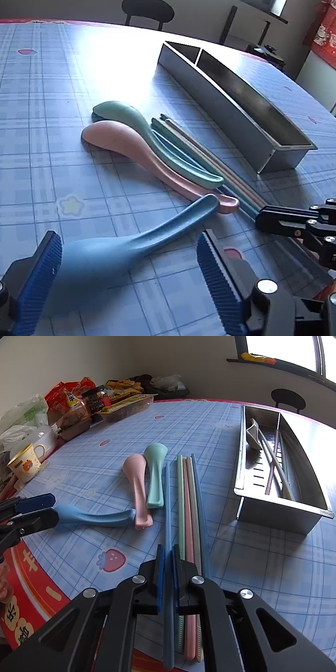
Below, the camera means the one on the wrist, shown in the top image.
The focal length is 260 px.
In this picture, how far from the camera is the surface at (268, 188)? Reply in plain English.
Roughly 26.2 cm from the viewpoint.
Could you tell me how far apart the surface at (227, 264) and the blue spoon @ (113, 251) really are? Reply in plain English.
About 7.4 cm, straight-line.
The surface at (308, 75) and the surface at (328, 11): distance? Reply in plain English.
About 57.0 cm, straight-line.
Can you tell how far the surface at (114, 131) is from the camera? Reply in plain English.
It's roughly 21.0 cm from the lens.
